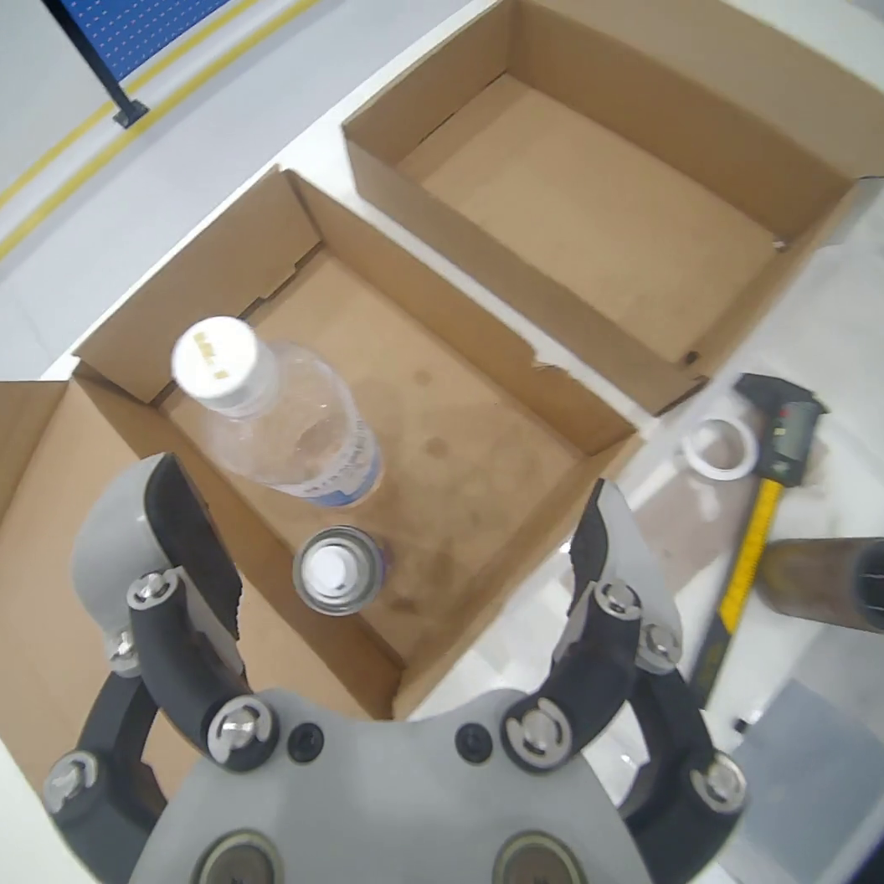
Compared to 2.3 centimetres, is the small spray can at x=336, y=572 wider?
yes
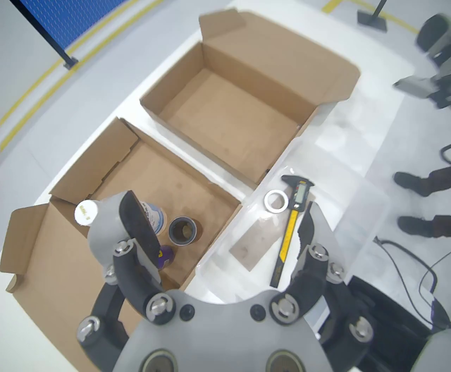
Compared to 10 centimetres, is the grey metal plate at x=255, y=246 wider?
no
